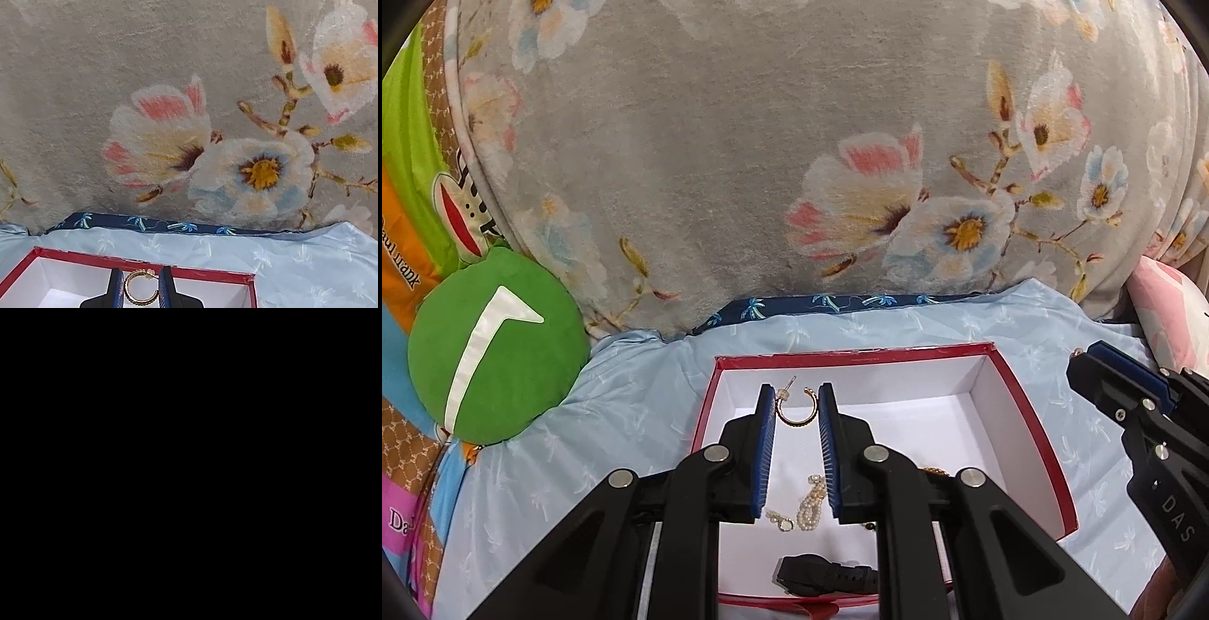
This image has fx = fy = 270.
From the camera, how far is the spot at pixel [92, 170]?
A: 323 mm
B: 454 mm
B: 454 mm
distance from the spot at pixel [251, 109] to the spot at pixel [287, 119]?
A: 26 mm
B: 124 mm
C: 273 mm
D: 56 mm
D: 56 mm
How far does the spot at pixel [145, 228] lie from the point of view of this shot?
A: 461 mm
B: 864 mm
A: 461 mm
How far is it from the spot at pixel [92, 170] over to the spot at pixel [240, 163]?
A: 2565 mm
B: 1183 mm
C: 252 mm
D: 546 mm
C: 252 mm
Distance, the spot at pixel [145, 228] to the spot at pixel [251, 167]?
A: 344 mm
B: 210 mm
B: 210 mm
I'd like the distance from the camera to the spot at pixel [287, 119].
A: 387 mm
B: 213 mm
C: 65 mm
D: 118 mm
A: 387 mm
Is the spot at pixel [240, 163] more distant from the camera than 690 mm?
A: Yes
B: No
B: No
